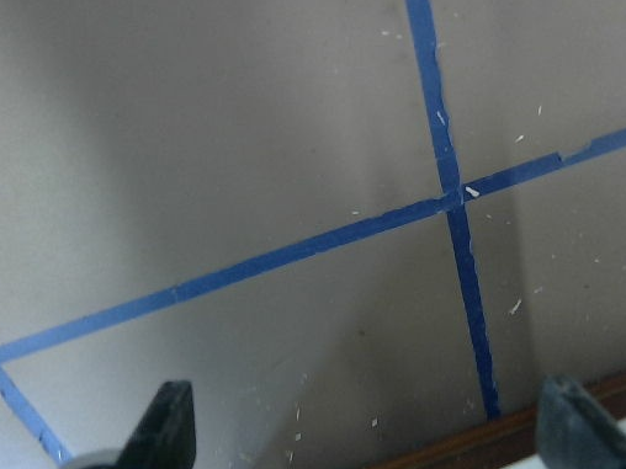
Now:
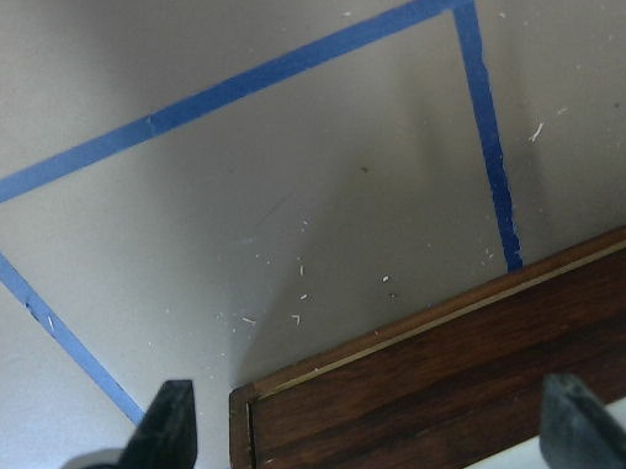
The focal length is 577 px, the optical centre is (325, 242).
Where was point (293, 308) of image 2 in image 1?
[288, 446]
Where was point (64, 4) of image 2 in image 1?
[111, 199]
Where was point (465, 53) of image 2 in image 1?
[455, 244]
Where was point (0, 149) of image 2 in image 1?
[37, 310]
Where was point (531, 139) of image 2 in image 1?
[511, 312]
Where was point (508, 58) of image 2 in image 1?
[492, 248]
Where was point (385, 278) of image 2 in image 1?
[374, 423]
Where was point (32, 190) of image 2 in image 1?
[60, 344]
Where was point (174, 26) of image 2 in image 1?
[204, 218]
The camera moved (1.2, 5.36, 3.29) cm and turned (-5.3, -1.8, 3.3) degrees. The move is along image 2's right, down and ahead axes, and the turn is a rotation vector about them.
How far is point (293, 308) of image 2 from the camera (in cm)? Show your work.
In image 1: (288, 446)
Lens distortion: small
Without the rotation = (288, 446) rotated by (5.3, 1.8, -3.3) degrees = (317, 389)
Shift in y = 389 - 308 = 81 px
Pixels from centre = 389 - 242 = 147 px
Depth = (focal length × move down - pixels from centre × move ahead) / shift = (577 × 5.36 - 147 × 3.29) / 81 = (3092.72 - 483.63) / 81 = 2609.09 / 81 = 32.2 cm
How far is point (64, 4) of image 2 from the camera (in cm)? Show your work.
In image 1: (111, 199)
Lens distortion: small
Without the rotation = (111, 199) rotated by (5.3, 1.8, -3.3) degrees = (126, 158)
Shift in y = 158 - 4 = 154 px
Pixels from centre = 158 - 242 = -84 px
Depth = (focal length × move down - pixels from centre × move ahead) / shift = (577 × 5.36 - (-84) × 3.29) / 154 = (3092.72 - (-276.36)) / 154 = 3369.08 / 154 = 21.9 cm
